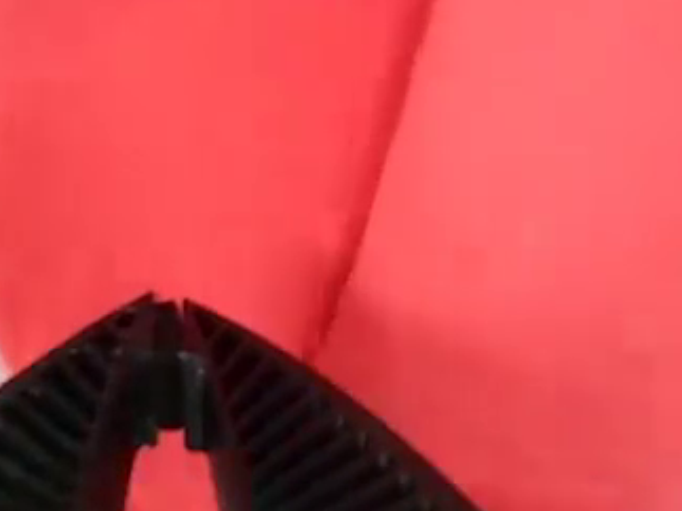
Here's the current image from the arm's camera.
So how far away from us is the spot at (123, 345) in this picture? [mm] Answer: 120 mm.
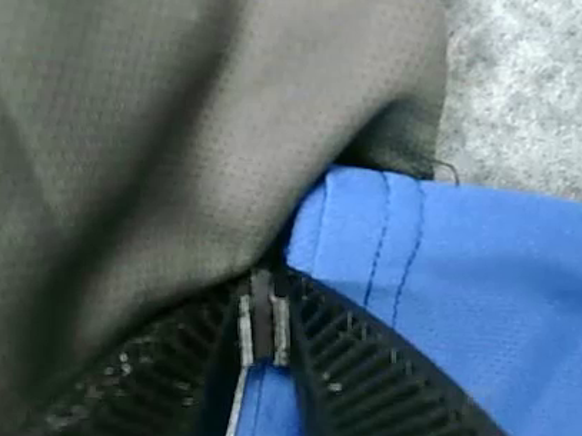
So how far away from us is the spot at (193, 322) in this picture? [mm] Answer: 110 mm.
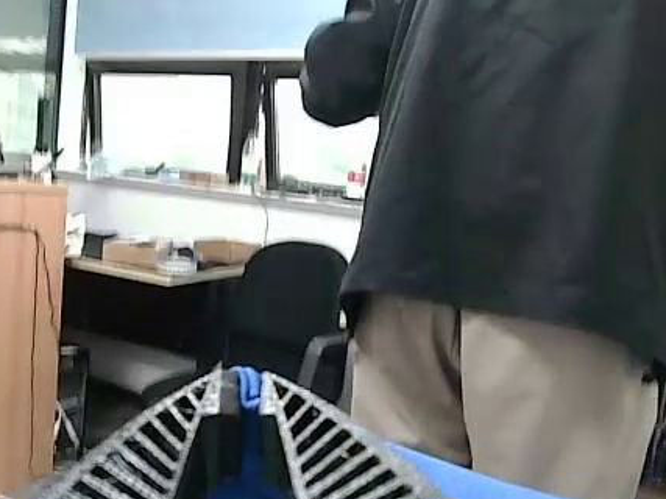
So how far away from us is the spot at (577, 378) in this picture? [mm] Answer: 664 mm.
